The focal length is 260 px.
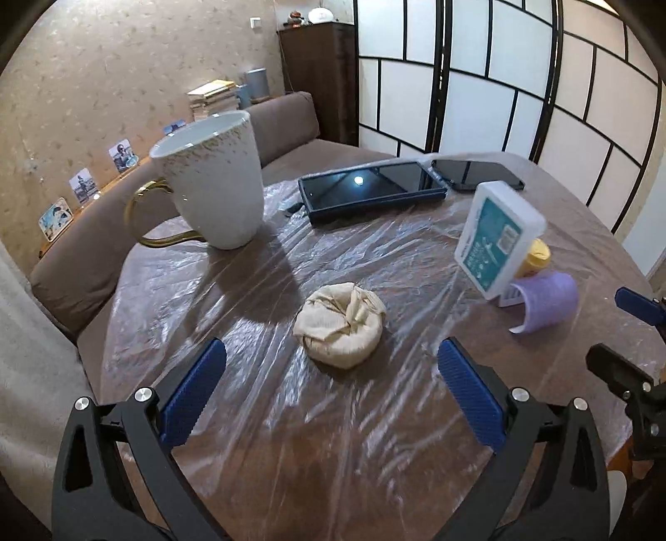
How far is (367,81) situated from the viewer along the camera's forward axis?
1.335 metres

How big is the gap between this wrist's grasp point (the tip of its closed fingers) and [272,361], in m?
0.054

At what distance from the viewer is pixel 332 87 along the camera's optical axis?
4.490 ft

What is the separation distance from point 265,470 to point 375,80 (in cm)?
180.7

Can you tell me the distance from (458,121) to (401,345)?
142.5 centimetres

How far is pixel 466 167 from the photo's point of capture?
30.1 centimetres

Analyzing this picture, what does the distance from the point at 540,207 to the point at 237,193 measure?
367mm

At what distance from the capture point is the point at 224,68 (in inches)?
42.05

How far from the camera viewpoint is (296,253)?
221mm

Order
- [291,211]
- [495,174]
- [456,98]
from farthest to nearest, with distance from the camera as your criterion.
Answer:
[456,98]
[495,174]
[291,211]

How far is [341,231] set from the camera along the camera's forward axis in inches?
9.26

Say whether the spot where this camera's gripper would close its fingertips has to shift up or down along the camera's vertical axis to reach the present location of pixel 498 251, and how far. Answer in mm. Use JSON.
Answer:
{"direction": "up", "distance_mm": 49}

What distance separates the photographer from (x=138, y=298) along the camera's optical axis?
0.200 meters

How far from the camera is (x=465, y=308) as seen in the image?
173 millimetres

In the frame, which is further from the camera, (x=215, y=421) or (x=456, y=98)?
(x=456, y=98)

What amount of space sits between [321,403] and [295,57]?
6.406 ft

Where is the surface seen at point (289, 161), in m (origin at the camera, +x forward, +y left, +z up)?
(1.346, 0.233, 0.623)

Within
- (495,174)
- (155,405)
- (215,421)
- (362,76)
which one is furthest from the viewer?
(362,76)

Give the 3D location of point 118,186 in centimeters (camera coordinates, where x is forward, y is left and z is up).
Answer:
(74.4, 88.2, 35.3)

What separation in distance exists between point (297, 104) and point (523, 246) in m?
1.609

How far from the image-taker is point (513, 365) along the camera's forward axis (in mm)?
139

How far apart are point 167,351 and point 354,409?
0.478ft

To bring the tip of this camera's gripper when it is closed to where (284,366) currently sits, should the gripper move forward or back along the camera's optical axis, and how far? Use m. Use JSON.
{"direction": "forward", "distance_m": 0.026}

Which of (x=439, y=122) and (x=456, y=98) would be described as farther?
(x=439, y=122)

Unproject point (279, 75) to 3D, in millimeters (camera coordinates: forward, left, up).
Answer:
(1414, 367, 1409)

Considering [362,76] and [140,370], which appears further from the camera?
[362,76]

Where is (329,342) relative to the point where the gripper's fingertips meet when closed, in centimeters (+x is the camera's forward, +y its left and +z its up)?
(1.2, 0.1, -0.6)
